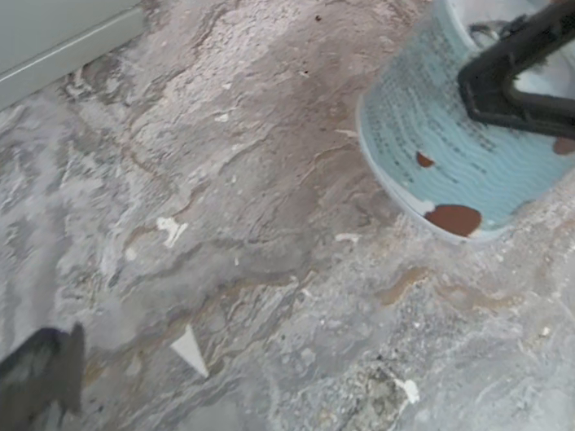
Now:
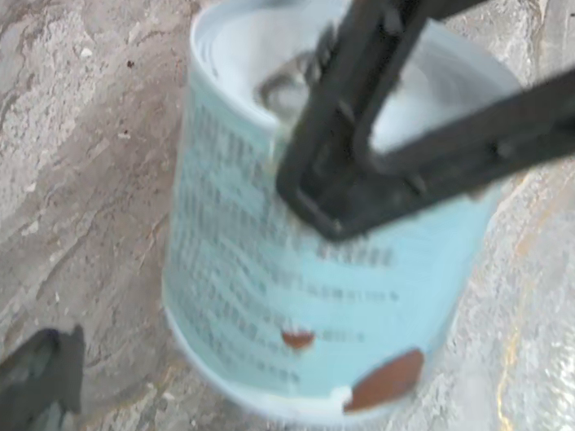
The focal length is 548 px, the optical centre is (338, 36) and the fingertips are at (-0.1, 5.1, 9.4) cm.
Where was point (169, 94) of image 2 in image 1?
[345, 55]
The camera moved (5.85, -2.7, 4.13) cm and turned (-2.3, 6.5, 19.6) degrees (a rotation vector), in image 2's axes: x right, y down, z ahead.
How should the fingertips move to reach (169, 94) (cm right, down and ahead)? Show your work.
Same point in image 1: (345, 55)
Lens distortion: small
Without the rotation = (345, 55) rotated by (2.3, -6.5, -19.6) degrees = (286, 41)
Shift in x = 286 − 169 = 117 px
Pixels from centre = 286 − 338 = -52 px
Depth = (focal length × move right − pixels from centre × move ahead) / shift = (548 × 5.85 − (-52) × 4.13) / 117 = (3205.8 − (-214.76)) / 117 = 3420.56 / 117 = 29.2 cm
Right of the camera ≈ -8.9 cm
Down from the camera ≈ 2.8 cm
From the fingertips = (right, down, depth) − fingertips = (-8.9, 2.8, 29.2) − (-0.1, 5.1, 9.4) = (-8.8, -2.3, 19.8) cm
Would closing now pinch that exact spot? no
